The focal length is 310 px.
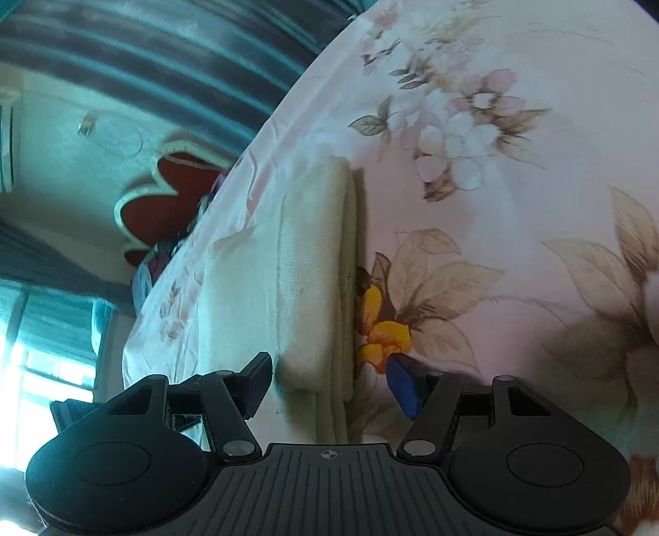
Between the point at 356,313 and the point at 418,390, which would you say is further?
the point at 356,313

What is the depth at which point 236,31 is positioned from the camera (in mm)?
953

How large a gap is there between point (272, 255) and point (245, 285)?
0.033 meters

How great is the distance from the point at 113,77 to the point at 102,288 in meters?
1.701

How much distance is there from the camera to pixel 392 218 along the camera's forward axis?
18.0 cm

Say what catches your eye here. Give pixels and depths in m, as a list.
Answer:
- red headboard (164, 198): 1.757 m
- bedsheet (514, 205): 0.117 m

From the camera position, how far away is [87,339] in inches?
110.89

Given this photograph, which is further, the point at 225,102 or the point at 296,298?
the point at 225,102

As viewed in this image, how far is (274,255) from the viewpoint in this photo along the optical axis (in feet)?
0.567

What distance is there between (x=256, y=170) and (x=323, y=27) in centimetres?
114.1

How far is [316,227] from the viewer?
0.157 m

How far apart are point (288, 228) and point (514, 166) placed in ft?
0.406

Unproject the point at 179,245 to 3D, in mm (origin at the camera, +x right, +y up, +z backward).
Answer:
(-843, 223, -1578)

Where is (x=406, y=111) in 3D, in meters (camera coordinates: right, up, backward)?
(0.056, 0.126, -0.192)

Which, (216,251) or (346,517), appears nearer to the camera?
(346,517)

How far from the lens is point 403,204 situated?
6.94 inches

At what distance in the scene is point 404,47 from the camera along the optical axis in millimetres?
210

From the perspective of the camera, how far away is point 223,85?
1.187 meters
